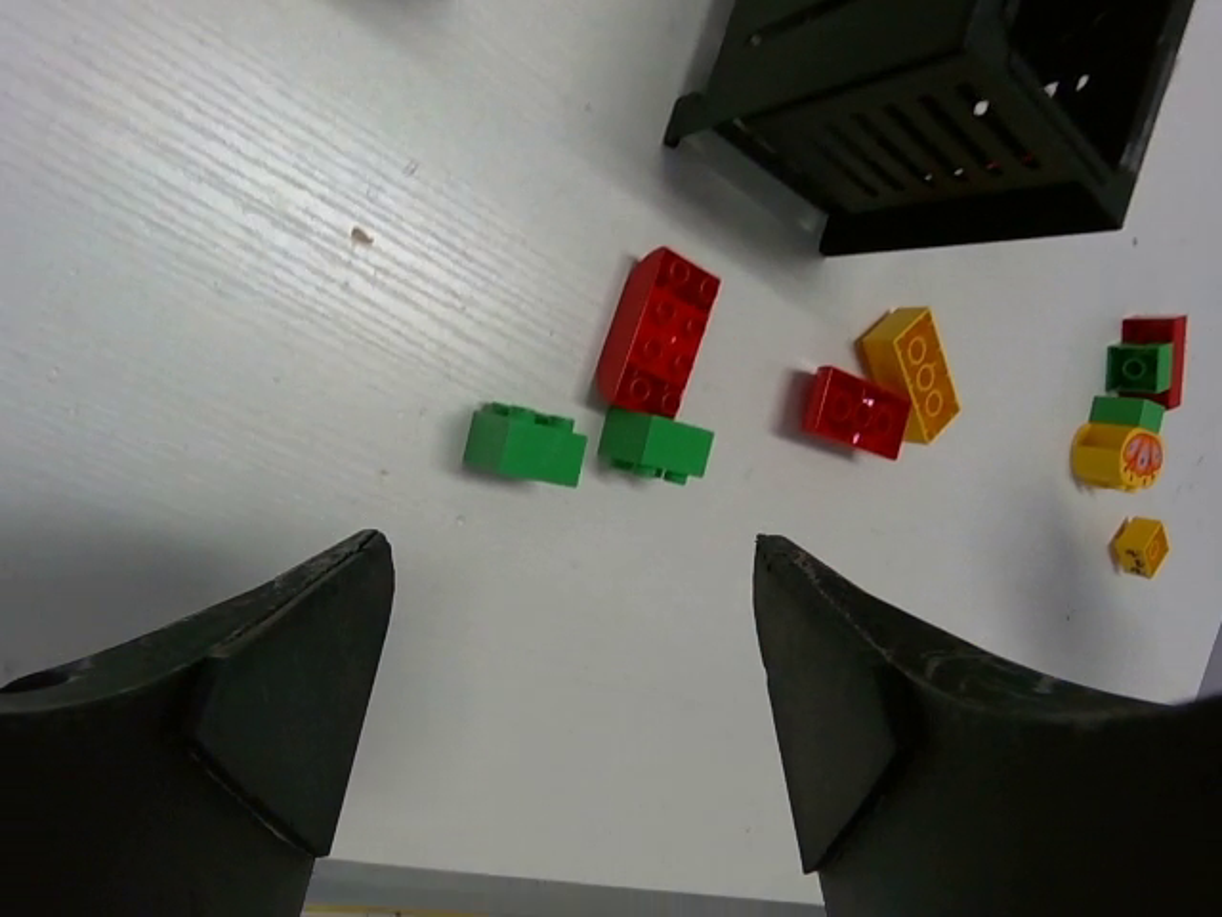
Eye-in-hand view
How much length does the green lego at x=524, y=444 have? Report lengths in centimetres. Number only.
4.3
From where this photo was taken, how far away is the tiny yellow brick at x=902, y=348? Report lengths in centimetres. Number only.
37.1
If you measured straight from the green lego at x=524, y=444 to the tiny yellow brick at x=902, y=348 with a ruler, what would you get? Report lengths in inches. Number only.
8.5
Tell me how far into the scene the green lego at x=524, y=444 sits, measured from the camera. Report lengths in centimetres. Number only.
25.4
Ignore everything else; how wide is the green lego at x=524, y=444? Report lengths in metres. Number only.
0.023
